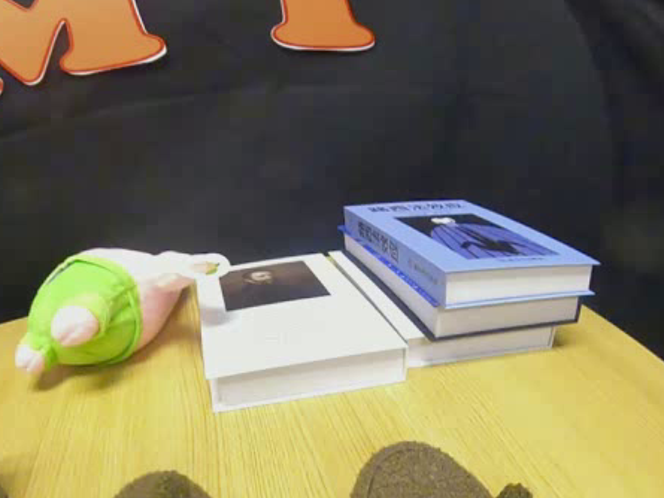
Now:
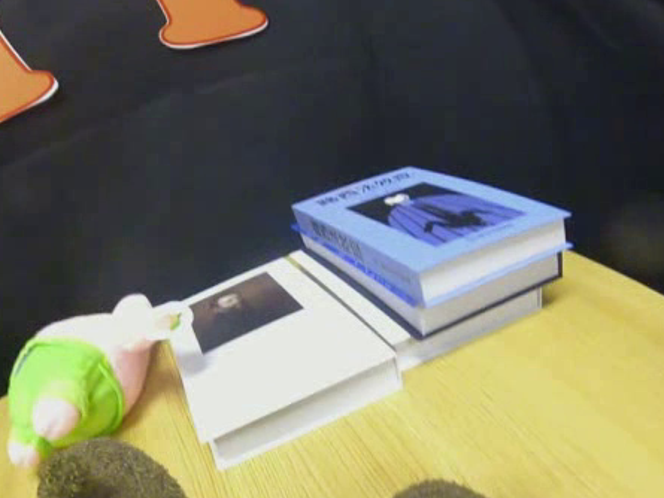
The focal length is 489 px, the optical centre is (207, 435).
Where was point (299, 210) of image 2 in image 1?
[350, 212]
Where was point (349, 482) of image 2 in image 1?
[335, 445]
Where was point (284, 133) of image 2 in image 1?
[359, 145]
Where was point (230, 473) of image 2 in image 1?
[224, 416]
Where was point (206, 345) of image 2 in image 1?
[231, 305]
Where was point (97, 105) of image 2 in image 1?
[195, 78]
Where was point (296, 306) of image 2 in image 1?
[323, 292]
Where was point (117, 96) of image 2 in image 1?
[215, 74]
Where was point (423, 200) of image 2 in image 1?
[467, 226]
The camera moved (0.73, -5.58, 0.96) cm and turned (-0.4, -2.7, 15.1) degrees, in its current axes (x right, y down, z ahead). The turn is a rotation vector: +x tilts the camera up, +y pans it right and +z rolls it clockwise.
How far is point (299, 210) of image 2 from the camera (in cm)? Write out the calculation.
Match in image 1: (350, 212)
Lens distortion: too large to triangulate
Depth ≈ 48.3 cm
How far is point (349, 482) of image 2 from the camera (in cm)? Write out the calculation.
Match in image 1: (335, 445)
Lens distortion: too large to triangulate
Depth ≈ 32.0 cm
